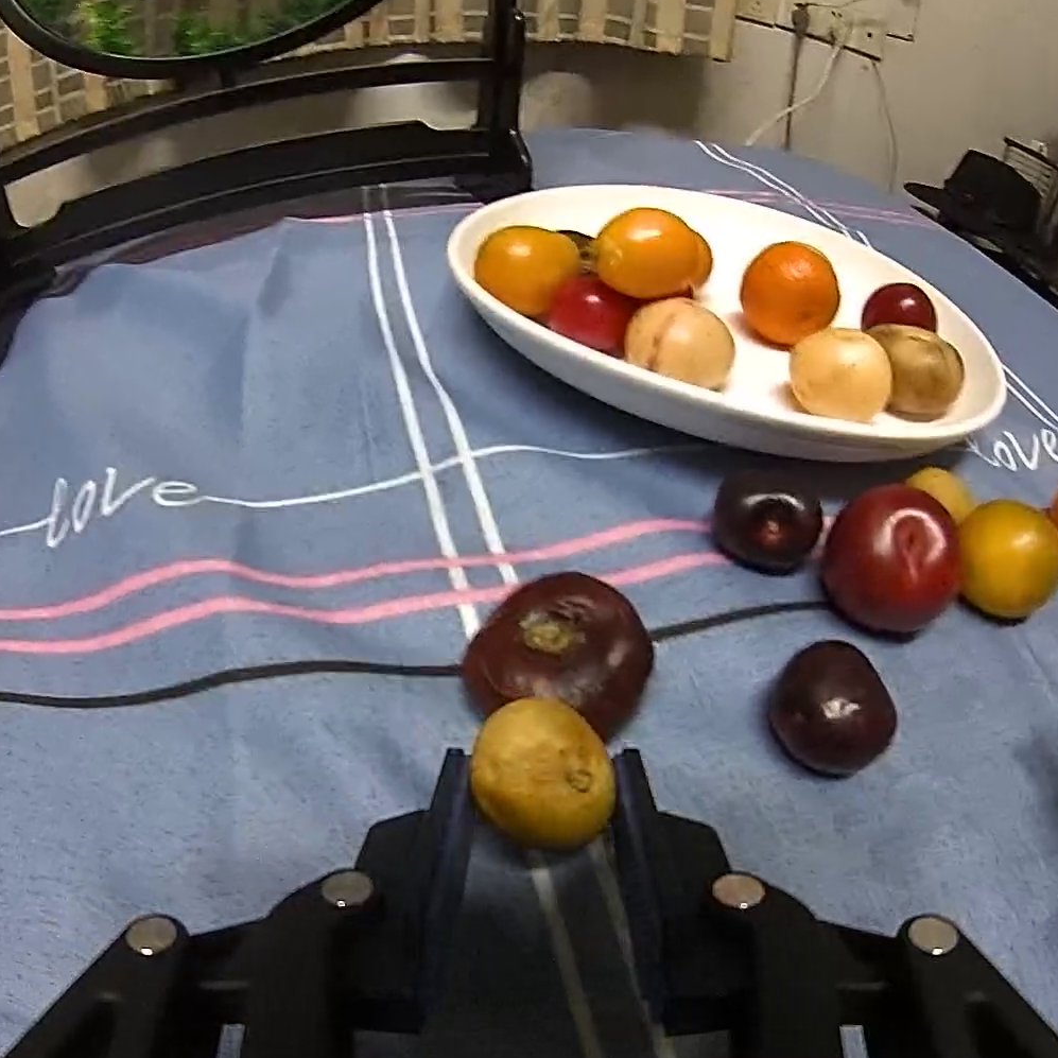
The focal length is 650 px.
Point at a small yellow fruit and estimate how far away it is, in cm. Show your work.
Pixel: (541, 773)
Endpoints: (542, 698), (542, 849)
Size in pixels = 849 - 698 = 151 px
Physical size ~ 2.7 cm
Distance from the camera = focal length * physical size / size in pixels = 650 * 2.7 / 151 = 11.6 cm
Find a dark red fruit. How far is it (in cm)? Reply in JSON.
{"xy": [558, 652], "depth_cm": 14.1}
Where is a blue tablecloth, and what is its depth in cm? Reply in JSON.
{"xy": [114, 776], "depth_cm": 12.8}
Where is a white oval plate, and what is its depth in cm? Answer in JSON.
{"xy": [751, 419], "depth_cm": 17.6}
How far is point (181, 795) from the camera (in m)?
0.129
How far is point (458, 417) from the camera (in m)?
0.209
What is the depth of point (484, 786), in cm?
10.9
